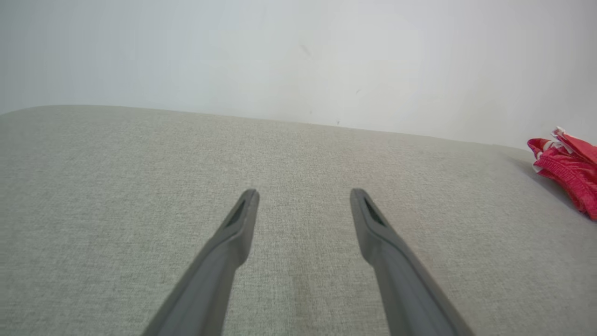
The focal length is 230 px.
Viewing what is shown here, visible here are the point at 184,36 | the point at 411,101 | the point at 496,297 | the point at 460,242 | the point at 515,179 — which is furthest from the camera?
the point at 411,101

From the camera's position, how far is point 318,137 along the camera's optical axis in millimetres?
330

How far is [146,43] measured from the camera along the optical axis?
1.629 feet

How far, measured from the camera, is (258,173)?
0.231 metres

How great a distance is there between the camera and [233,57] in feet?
1.746

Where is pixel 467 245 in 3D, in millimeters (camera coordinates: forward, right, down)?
(195, 149, 72)

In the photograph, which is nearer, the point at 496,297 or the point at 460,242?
the point at 496,297

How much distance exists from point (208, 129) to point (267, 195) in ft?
0.499

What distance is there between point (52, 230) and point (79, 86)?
0.570 meters

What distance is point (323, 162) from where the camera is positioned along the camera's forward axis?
0.876 ft

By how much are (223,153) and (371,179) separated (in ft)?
0.539

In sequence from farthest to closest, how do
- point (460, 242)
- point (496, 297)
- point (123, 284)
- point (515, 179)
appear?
point (515, 179)
point (460, 242)
point (496, 297)
point (123, 284)

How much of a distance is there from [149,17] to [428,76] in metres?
0.687

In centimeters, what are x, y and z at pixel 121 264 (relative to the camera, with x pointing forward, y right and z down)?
(14.1, -11.0, 6.4)

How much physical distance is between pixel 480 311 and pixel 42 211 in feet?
1.076

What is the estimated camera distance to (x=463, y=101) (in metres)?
0.664

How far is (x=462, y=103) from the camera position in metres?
0.668

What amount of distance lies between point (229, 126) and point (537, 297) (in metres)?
0.361

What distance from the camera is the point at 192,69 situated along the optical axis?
538mm

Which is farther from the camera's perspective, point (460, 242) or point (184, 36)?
point (184, 36)

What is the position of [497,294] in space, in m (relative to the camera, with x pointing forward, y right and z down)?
(0.164, 0.153, 0.100)

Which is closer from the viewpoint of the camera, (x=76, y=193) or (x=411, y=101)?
(x=76, y=193)

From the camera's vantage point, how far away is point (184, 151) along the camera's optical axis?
0.247 m
